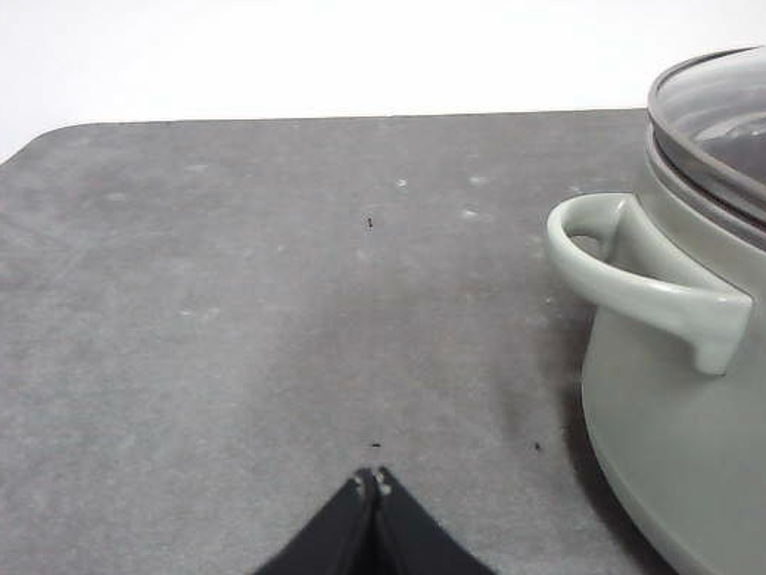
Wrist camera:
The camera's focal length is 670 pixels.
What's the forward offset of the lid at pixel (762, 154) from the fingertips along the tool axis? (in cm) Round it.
18 cm.
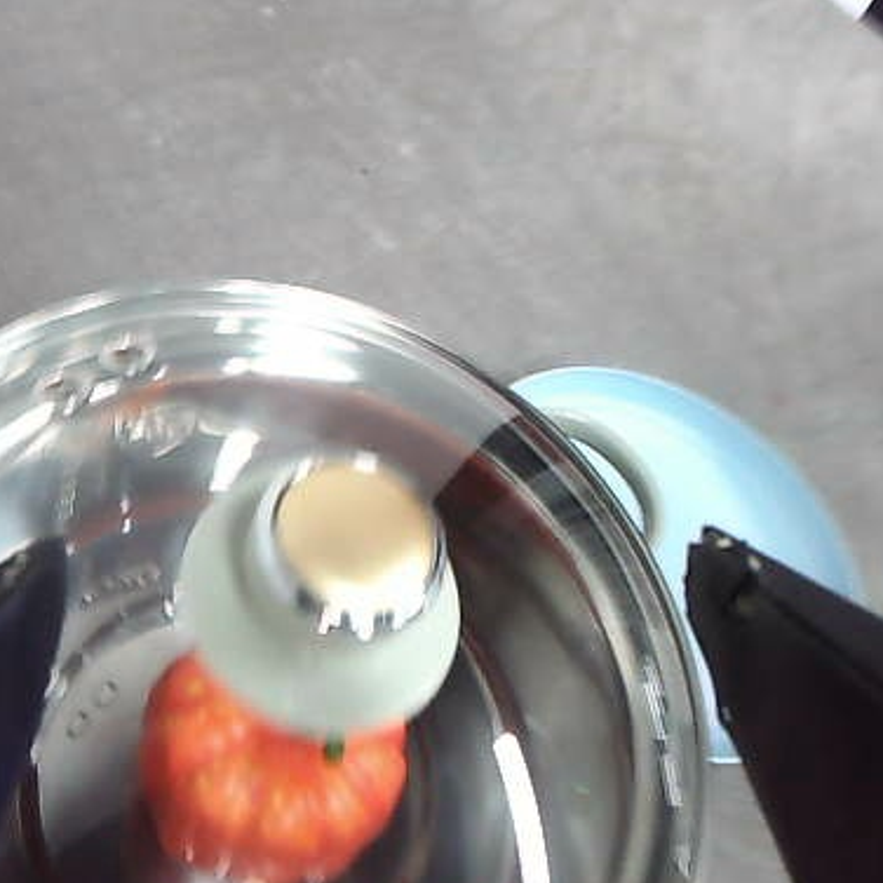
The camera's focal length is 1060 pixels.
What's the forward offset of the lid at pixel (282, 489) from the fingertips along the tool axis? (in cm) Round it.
11 cm.
